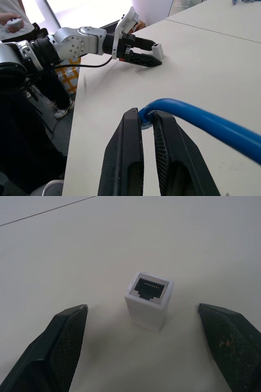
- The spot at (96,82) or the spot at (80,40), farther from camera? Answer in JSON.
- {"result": "spot at (96,82)"}
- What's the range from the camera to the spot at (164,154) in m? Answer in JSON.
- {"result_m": 0.065}
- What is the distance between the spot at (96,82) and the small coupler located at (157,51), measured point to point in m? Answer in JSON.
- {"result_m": 0.170}
